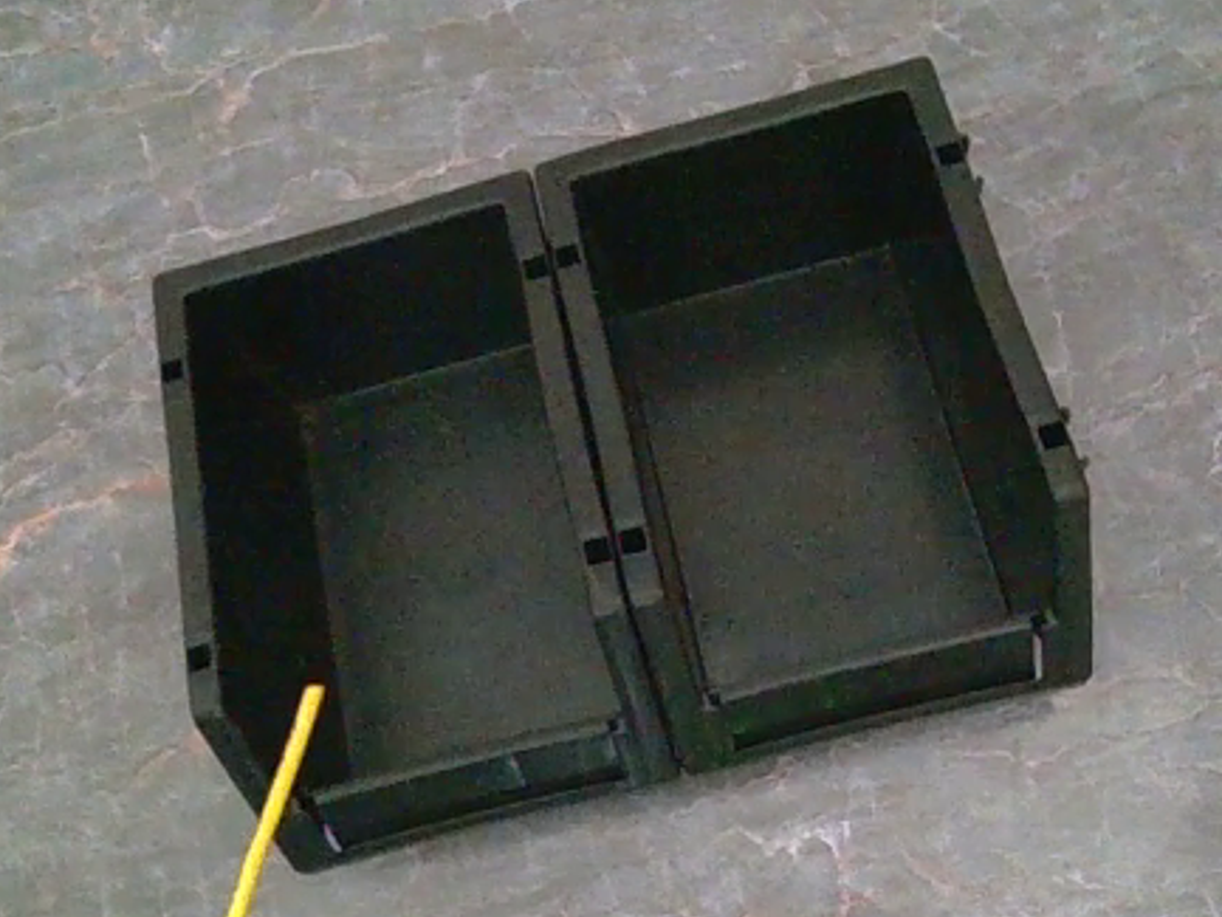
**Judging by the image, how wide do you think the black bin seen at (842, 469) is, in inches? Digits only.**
4.7

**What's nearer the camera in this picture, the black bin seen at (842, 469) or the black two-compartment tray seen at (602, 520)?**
black two-compartment tray

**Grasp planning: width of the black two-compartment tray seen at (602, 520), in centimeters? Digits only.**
23.9

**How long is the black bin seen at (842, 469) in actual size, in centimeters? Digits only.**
18.0

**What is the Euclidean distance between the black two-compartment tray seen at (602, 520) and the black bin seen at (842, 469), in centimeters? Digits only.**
10.9

